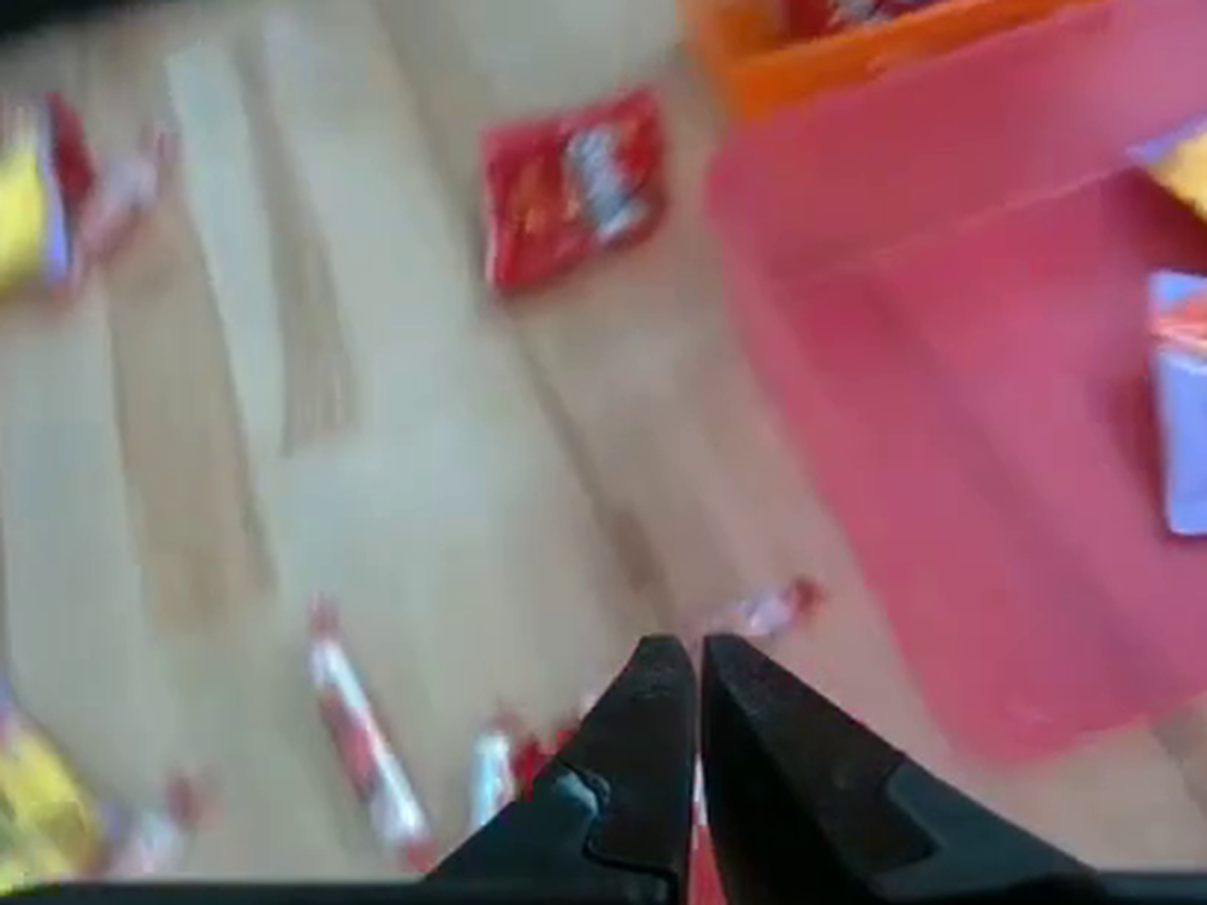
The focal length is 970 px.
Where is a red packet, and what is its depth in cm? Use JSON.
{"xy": [572, 164], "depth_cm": 35.4}
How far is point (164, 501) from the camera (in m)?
0.319
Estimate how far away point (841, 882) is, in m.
0.065
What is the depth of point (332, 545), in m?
0.303
